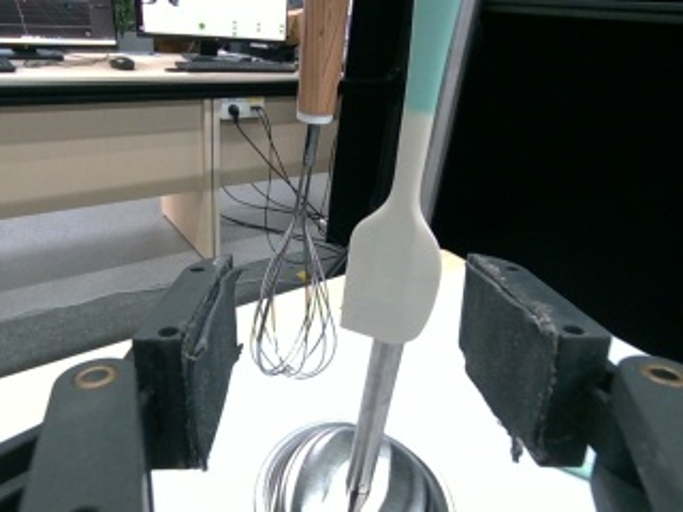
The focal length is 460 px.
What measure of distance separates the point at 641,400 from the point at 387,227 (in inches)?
4.73

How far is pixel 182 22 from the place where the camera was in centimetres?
171.4

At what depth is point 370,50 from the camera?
1.39 m

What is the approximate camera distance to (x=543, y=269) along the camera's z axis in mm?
1326

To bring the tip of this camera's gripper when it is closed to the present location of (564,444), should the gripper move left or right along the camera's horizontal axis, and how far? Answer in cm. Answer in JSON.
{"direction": "right", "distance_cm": 3.6}

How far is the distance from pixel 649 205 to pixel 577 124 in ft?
0.85

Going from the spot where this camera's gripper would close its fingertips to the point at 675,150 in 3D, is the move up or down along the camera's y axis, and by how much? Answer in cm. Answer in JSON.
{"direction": "up", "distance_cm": 23.5}

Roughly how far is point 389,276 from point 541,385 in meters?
0.11

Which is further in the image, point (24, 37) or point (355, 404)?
point (24, 37)

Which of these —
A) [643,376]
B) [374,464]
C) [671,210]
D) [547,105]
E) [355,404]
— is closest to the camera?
[643,376]

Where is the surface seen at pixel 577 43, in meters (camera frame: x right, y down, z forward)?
(0.564, -0.510, 1.141)

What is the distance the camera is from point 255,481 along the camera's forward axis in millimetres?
347

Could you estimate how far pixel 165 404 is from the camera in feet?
0.24

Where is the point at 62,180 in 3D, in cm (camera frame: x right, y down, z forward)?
(-89.3, -24.3, 142.4)

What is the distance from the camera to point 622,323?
1.19 metres

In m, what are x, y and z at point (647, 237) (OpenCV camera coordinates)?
(0.706, -0.042, 1.109)

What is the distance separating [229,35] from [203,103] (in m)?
0.43

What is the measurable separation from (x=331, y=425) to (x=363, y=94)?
1.27 m

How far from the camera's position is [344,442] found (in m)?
0.38

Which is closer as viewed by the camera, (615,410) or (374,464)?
(615,410)

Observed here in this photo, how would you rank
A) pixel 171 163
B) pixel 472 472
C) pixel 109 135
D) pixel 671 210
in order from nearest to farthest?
pixel 472 472
pixel 671 210
pixel 109 135
pixel 171 163

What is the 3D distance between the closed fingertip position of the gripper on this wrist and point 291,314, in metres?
0.46

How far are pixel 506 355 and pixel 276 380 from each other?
1.242ft

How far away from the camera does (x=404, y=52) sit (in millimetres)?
1393

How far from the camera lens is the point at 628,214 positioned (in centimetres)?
113.1

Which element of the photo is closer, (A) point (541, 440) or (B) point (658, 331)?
(A) point (541, 440)

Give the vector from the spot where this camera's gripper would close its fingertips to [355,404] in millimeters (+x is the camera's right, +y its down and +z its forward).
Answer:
(10, 130, 317)
